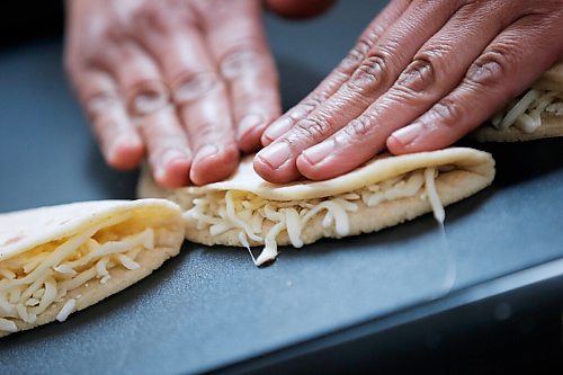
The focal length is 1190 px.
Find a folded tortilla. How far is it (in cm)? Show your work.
Pixel: (327, 198)
Opposite edges: (141, 195), (492, 178)
Size in pixels = sqrt((492 - 141)^2 + (195 - 178)^2) = 351 px
Physical size ≈ 14.5 cm
Depth = focal length * physical size / size in pixels = 1190 * 14.5 / 351 = 49.2 cm
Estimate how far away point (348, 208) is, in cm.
48.5
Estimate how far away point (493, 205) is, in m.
0.483
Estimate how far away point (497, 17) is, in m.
0.493
